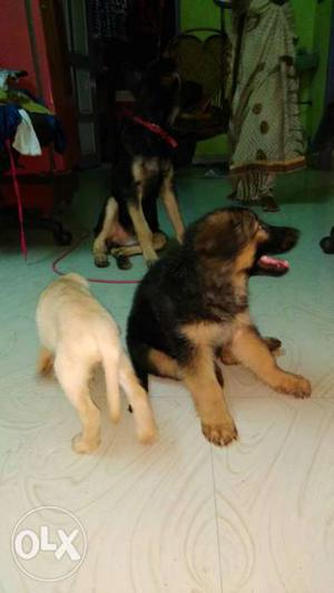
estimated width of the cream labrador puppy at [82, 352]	147mm
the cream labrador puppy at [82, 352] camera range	1140mm
